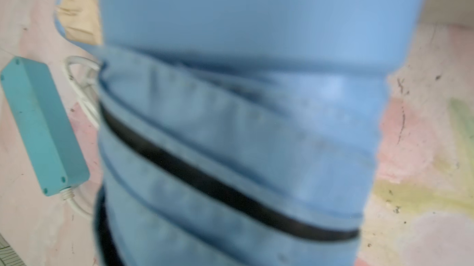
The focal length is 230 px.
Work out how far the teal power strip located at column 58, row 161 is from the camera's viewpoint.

approx. 27.2 cm

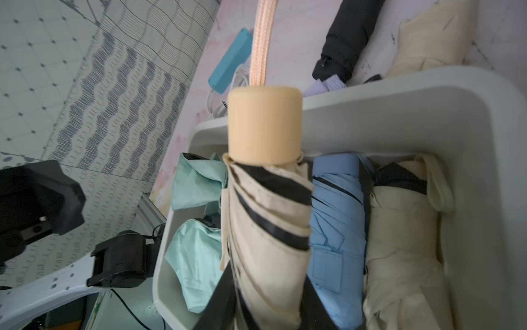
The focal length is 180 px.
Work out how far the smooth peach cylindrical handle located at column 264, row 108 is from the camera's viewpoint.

approx. 5.5 cm

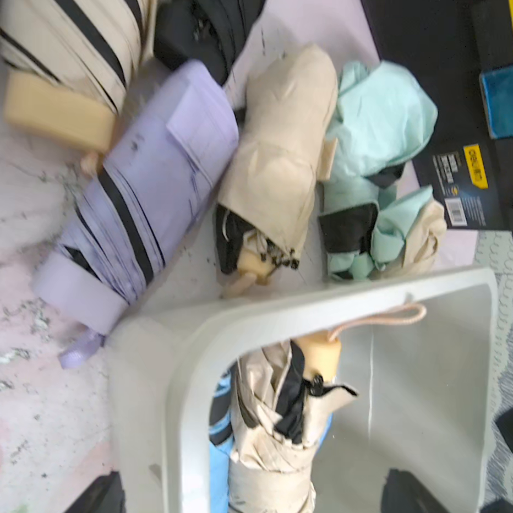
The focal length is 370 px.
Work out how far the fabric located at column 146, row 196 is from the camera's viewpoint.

approx. 21.2 cm

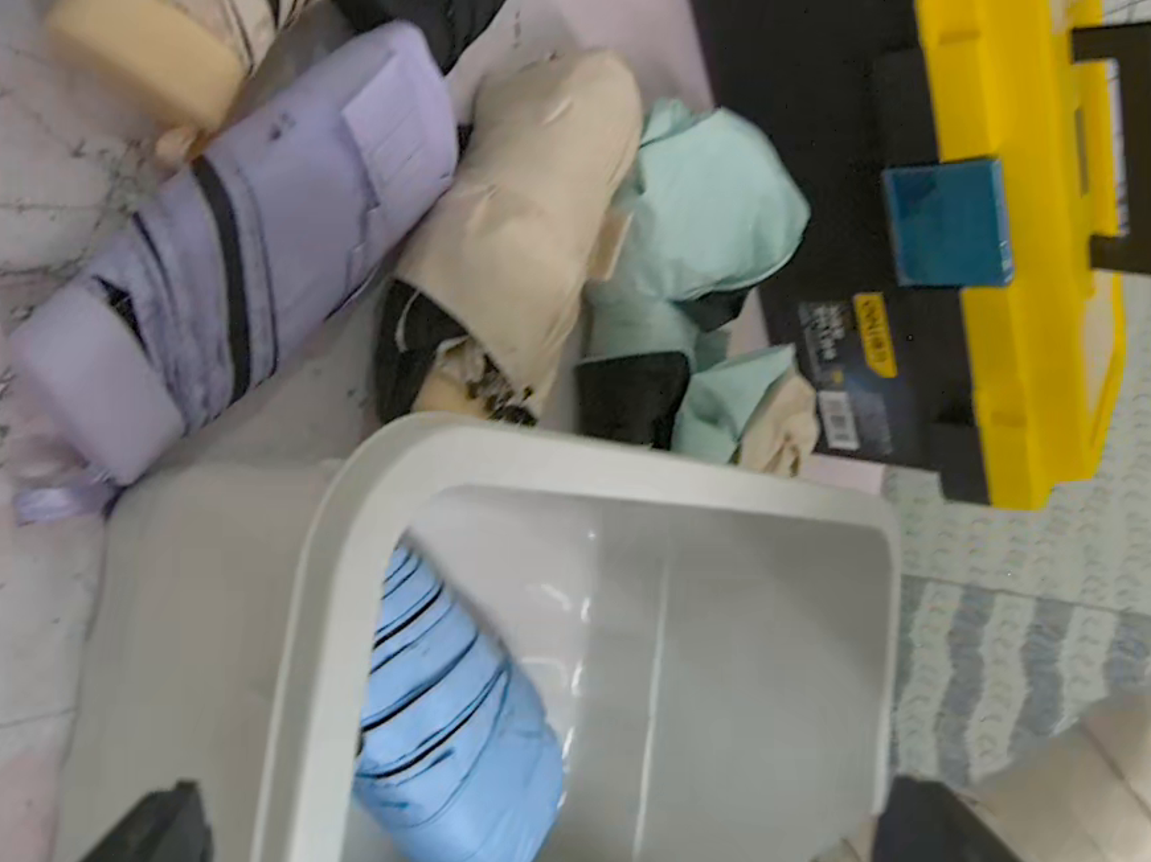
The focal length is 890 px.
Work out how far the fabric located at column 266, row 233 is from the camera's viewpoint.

approx. 26.6 cm

